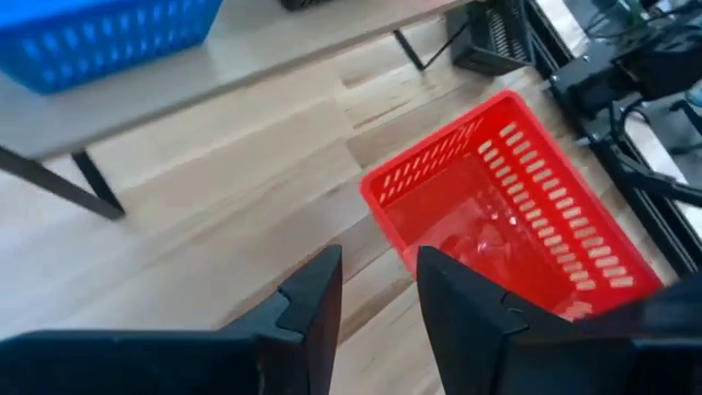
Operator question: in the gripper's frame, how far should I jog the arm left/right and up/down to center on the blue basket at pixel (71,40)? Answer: 0.124 m to the left, 0.068 m up
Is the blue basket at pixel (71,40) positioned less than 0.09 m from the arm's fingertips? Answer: no
